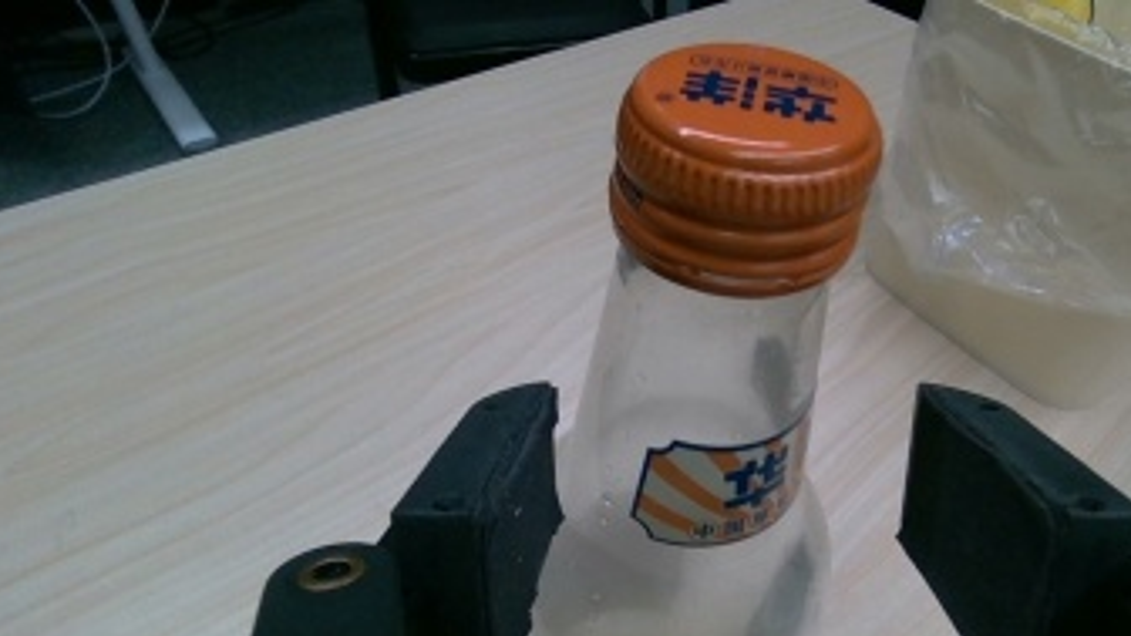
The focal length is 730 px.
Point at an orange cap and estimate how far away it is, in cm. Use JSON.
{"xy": [748, 132], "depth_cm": 7.1}
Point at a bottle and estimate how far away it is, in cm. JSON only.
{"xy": [684, 567], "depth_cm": 10.5}
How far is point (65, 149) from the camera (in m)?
1.417
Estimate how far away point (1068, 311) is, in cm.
29.8
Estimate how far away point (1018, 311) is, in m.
0.317
